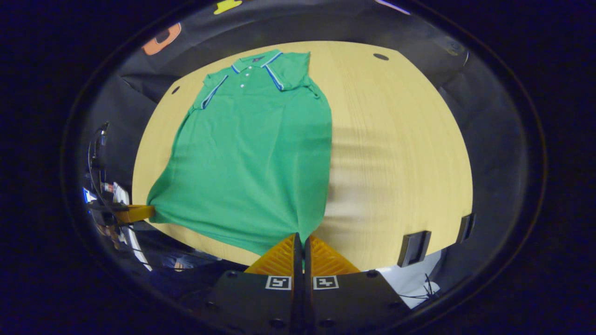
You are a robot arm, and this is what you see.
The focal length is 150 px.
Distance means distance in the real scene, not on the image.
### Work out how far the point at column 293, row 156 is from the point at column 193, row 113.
324 mm.

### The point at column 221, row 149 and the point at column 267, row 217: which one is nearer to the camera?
The point at column 267, row 217.

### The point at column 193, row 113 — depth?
297 mm.

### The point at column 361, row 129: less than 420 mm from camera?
Yes.

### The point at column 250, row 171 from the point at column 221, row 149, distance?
86 mm.

